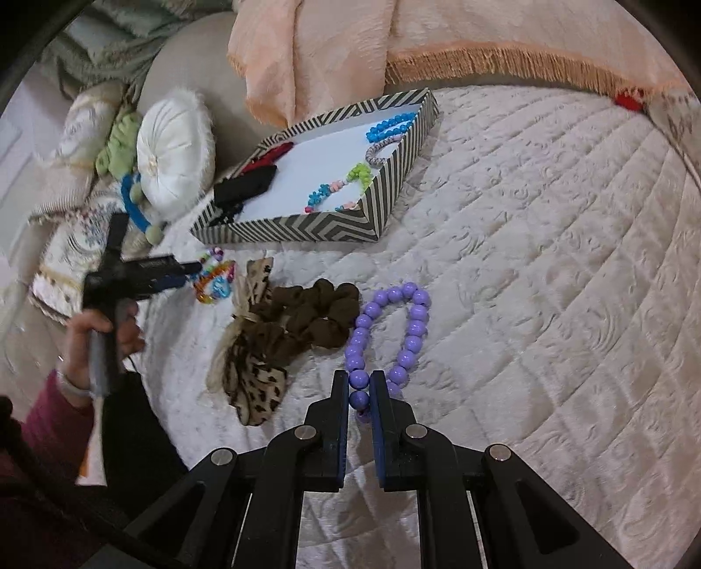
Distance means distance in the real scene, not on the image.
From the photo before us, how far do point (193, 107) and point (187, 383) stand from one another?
645 mm

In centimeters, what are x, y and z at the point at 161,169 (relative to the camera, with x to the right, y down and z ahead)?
(-50.6, -37.6, 51.0)

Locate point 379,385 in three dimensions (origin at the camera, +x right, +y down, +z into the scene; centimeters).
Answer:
(1.1, 3.0, 10.4)

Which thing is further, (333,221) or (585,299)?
(333,221)

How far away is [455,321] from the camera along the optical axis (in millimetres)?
139

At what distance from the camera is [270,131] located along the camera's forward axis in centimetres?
53.1

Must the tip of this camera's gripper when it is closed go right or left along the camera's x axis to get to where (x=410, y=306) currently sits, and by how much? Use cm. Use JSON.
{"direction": "right", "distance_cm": 3.3}

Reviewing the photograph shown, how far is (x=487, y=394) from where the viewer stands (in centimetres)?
11.3

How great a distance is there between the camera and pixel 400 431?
2.99 inches

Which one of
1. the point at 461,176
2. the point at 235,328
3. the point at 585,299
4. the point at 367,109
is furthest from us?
the point at 367,109

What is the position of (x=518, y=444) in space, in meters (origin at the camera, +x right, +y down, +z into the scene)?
(0.074, 0.060, 0.094)

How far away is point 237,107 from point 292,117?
20.5 cm

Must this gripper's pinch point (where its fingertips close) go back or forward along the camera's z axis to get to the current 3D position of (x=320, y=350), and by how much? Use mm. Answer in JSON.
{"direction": "forward", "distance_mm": 40}

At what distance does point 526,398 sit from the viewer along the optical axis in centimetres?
10.2

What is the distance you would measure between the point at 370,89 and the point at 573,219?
379 millimetres

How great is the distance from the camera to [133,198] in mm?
617

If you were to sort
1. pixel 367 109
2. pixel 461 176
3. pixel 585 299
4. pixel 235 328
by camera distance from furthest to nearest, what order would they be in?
pixel 367 109, pixel 461 176, pixel 235 328, pixel 585 299

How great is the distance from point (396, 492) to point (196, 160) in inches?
28.02

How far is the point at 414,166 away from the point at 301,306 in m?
0.168

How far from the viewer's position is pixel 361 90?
33.4cm

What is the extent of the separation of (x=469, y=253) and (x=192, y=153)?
654 mm

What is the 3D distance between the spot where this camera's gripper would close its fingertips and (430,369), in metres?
0.040

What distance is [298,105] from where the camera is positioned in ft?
1.333

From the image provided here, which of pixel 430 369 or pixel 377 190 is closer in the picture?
pixel 430 369

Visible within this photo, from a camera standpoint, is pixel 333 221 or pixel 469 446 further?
pixel 333 221

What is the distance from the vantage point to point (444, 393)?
0.124 m

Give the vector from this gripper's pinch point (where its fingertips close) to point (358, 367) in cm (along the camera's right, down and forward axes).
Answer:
(0.2, -0.6, 1.4)
